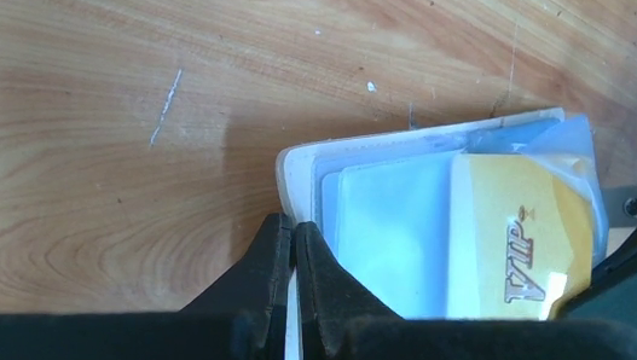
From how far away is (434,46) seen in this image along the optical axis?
0.189m

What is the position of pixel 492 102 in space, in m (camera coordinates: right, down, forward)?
(0.070, -0.032, 0.214)

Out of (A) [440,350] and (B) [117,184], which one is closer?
(A) [440,350]

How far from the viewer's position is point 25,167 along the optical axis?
0.126 m

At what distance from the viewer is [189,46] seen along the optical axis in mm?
141

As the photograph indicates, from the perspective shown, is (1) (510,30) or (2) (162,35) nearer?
(2) (162,35)

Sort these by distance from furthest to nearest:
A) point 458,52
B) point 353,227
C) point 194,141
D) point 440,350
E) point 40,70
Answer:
point 458,52 > point 353,227 > point 194,141 > point 40,70 > point 440,350

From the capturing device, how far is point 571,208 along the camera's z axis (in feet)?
0.614

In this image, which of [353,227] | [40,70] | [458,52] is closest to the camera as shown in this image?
[40,70]

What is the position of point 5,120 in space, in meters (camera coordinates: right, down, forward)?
(-0.075, -0.014, 0.121)

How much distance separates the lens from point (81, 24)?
0.410ft

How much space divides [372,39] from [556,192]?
8.4 centimetres

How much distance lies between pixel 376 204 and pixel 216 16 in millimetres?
78

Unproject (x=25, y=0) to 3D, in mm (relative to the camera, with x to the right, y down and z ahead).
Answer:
(-68, -42, 117)

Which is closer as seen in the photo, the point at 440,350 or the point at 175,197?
the point at 440,350

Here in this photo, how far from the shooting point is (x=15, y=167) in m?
0.125

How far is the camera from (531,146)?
0.645ft

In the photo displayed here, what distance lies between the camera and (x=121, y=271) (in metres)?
0.147

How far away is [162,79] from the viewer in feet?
0.457

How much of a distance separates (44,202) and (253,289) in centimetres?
7.2

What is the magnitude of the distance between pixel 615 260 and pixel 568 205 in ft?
0.096

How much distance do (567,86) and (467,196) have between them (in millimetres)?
96

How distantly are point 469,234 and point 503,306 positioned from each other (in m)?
0.027
